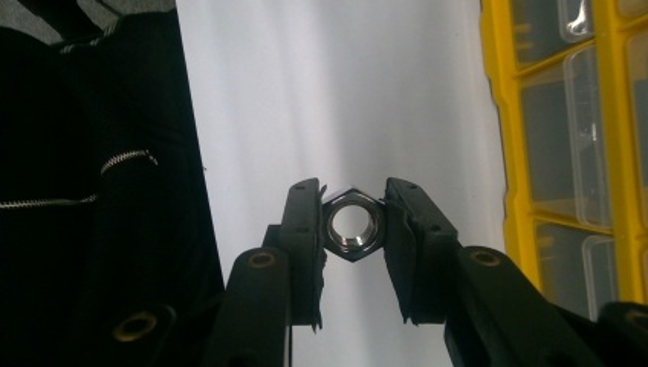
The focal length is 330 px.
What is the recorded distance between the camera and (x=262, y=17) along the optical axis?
29.5cm

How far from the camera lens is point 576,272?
0.254 metres

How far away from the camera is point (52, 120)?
0.286 meters

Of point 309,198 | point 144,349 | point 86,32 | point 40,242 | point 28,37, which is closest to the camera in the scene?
point 144,349

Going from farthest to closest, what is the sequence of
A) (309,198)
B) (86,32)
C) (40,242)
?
(86,32) → (40,242) → (309,198)

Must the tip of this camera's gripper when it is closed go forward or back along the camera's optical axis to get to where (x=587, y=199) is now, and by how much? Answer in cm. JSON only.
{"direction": "forward", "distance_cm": 10.3}

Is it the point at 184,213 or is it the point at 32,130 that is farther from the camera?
the point at 184,213

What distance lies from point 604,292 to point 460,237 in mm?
114

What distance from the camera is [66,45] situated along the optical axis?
435 millimetres

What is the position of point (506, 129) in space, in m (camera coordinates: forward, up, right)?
(0.295, 0.048, 0.164)

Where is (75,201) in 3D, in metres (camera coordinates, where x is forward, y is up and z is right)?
(0.284, -0.015, -0.214)

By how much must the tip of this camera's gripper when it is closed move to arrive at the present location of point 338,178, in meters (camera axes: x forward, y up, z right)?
(0.193, 0.011, 0.005)

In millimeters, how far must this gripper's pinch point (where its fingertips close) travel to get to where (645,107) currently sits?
189

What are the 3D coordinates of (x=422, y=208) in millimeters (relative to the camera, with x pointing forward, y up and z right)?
(86, -7, 26)

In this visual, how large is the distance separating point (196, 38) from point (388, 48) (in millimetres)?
172

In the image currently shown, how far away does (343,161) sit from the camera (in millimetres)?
305

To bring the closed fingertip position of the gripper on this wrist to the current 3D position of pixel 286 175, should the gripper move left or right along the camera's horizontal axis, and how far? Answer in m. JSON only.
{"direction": "left", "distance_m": 0.042}

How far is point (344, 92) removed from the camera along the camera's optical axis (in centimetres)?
30.2

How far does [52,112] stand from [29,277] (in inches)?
5.47

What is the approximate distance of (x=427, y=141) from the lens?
1.011 feet

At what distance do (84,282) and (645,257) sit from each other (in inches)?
15.36

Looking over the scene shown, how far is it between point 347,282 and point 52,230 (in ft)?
0.830

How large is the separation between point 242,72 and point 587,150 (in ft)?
0.879

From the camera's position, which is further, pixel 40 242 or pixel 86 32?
pixel 86 32

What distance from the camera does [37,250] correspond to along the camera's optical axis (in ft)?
0.852

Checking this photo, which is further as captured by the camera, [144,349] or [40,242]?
[40,242]

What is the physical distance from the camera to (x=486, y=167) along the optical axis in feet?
1.023
